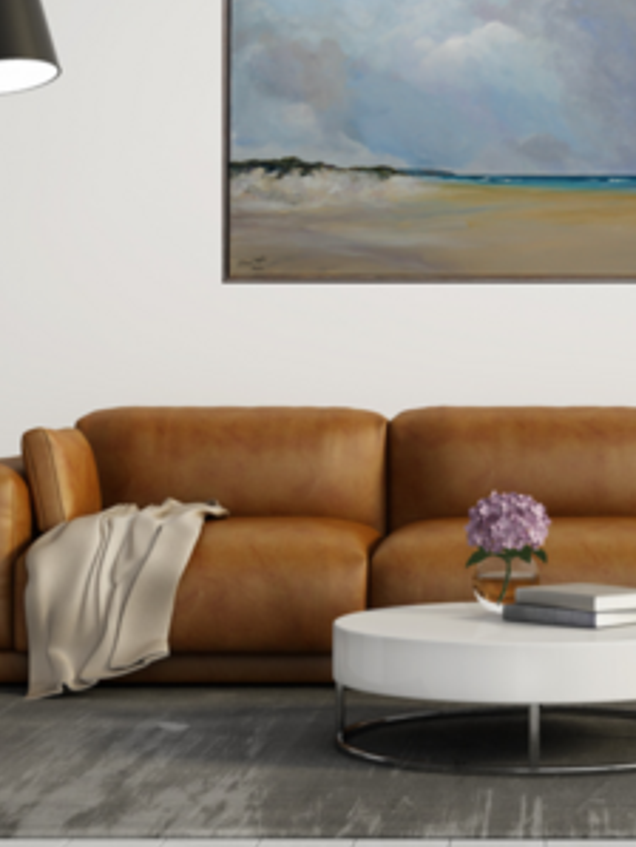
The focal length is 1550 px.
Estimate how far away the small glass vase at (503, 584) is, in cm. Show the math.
Edges: (472, 579), (537, 579)
Physical size ≈ 14.4 cm
Size in the image = 537 − 472 = 65 px
Distance from the camera = focal length × physical size ÷ size in the image = 1550 × 14.4 ÷ 65 = 343.4 cm
